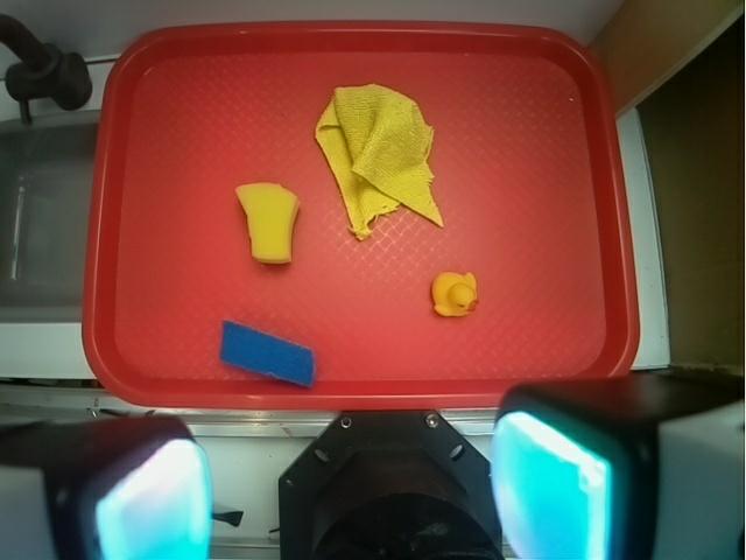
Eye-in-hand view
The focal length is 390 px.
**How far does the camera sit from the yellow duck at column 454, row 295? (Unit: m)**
Its depth is about 0.266 m.

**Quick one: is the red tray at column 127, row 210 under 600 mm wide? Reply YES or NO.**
YES

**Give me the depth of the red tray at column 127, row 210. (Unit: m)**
0.293 m from the camera.

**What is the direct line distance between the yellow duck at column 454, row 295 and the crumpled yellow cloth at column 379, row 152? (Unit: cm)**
Straight line: 11.3 cm.

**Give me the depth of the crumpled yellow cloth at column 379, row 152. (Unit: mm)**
Roughly 269 mm from the viewpoint.

